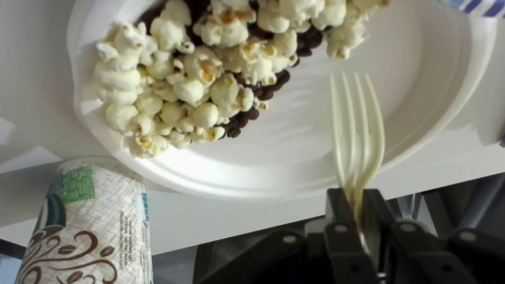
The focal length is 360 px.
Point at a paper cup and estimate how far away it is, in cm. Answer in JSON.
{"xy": [83, 251], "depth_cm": 20.7}
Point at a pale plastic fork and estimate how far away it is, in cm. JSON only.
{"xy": [358, 138], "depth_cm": 17.5}
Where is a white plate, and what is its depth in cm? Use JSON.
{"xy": [472, 83], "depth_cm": 20.7}
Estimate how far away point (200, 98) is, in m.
0.177
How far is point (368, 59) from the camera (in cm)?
20.8
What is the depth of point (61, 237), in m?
0.210
